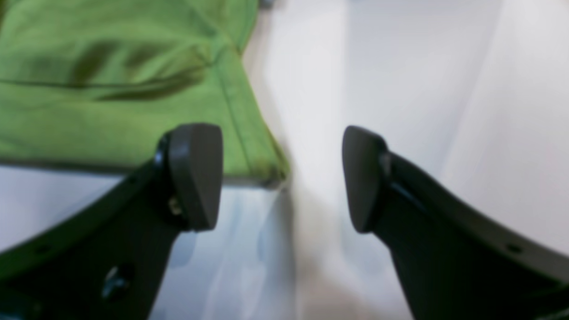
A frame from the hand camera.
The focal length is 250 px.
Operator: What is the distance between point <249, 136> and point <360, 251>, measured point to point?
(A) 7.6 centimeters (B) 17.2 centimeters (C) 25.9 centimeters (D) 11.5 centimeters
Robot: D
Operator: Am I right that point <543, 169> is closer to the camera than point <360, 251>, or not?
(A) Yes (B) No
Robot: B
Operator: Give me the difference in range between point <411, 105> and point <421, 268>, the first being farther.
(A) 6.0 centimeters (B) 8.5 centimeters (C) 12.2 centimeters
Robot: C
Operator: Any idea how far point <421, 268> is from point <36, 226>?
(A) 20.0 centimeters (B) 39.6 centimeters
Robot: A
